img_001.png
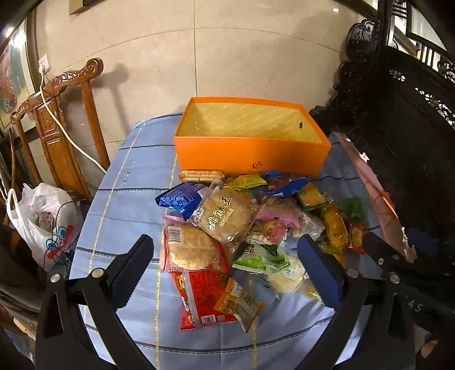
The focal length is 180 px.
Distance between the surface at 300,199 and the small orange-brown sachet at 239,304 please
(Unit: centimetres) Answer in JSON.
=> {"value_cm": 24.3}
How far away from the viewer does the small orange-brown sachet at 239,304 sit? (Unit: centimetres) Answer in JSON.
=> {"value_cm": 21.1}
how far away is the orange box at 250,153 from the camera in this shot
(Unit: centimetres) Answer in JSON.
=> {"value_cm": 36.2}
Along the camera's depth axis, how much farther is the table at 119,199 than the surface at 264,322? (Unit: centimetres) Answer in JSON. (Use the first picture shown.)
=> {"value_cm": 16.9}
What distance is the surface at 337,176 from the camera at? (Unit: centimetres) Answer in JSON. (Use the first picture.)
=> {"value_cm": 43.0}
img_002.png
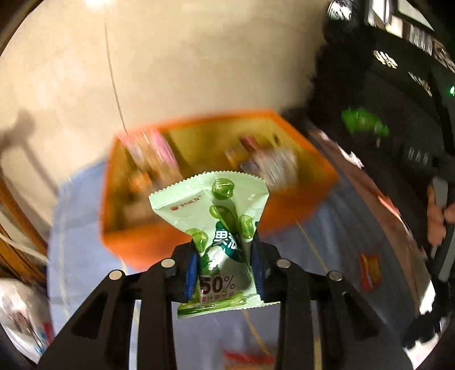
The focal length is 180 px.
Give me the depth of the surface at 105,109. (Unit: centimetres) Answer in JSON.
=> {"value_cm": 27.9}
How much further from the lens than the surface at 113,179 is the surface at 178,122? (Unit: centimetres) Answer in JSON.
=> {"value_cm": 7.9}
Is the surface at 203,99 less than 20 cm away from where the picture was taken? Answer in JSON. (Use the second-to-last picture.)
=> {"value": false}
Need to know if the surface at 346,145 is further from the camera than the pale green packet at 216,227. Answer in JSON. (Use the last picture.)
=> {"value": true}
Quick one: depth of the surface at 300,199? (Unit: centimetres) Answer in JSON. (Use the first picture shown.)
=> {"value_cm": 34.5}
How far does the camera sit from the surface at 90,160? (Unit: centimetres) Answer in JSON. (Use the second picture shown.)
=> {"value_cm": 34.3}
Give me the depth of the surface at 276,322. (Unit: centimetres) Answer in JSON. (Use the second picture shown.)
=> {"value_cm": 19.1}
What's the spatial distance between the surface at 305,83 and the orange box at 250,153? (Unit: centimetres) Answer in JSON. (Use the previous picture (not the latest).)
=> {"value_cm": 38.3}
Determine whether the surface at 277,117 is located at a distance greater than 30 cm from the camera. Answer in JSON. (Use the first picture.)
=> {"value": true}
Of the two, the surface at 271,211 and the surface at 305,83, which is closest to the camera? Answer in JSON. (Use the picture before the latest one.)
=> {"value": "surface at 271,211"}
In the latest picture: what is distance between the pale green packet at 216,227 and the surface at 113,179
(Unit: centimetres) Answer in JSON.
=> {"value_cm": 20.4}
